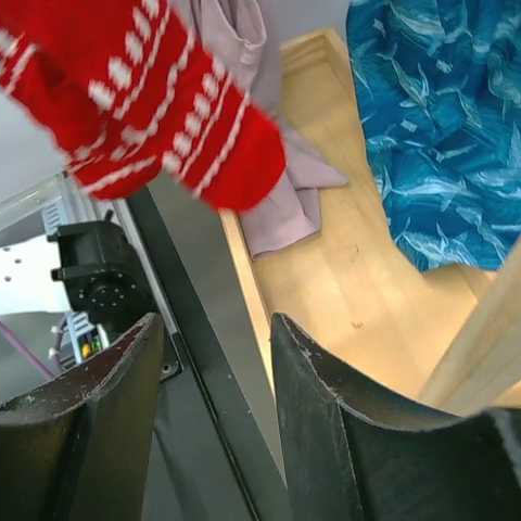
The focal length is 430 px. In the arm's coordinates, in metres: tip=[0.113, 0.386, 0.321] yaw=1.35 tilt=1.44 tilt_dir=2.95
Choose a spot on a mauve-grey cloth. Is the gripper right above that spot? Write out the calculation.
Mauve-grey cloth: at (238, 29)
Where the gripper would land: (300, 454)
Gap right in the image ≈ -0.010 m
Gap up in the image ≈ 0.387 m
Image right, in the arm's axes = (cos(yaw), sin(yaw)) = (cos(1.35), sin(1.35)) = (0.219, 0.976)
Image up, in the arm's axes = (-sin(yaw), cos(yaw)) = (-0.976, 0.219)
Move = gap right * image right + gap up * image up = -0.010 * (0.219, 0.976) + 0.387 * (-0.976, 0.219) = (-0.380, 0.075) m
Goal = tip + move = (0.113, 0.386) + (-0.380, 0.075) = (-0.267, 0.461) m
Length of the move = sqrt((-0.380)^2 + 0.075^2) = 0.387 m
Lined up (within 0.02 m)? 0.387 >= 0.02, so no
